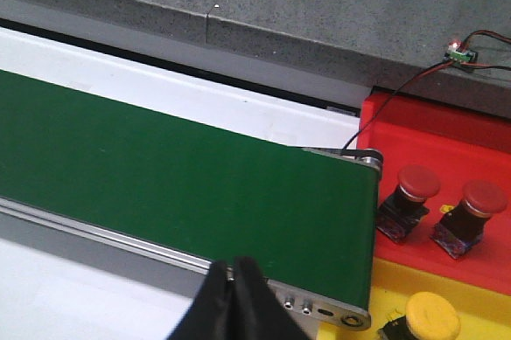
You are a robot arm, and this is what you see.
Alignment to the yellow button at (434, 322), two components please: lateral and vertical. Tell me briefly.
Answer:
Roughly 5.5 inches right and 5.1 inches down.
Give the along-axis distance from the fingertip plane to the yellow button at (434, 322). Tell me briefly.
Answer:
5.9 inches in the pointing direction.
